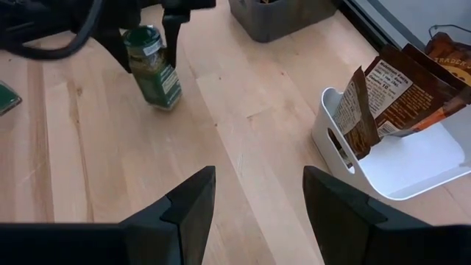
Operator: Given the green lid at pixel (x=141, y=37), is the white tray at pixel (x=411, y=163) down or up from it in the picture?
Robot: Down.
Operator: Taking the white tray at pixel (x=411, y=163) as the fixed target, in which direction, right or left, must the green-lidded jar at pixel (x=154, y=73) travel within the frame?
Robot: Right.
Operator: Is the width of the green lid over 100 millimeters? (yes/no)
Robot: No.
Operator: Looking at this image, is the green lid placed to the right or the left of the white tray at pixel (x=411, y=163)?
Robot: Left.
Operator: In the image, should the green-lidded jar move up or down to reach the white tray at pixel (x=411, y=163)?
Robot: Down.
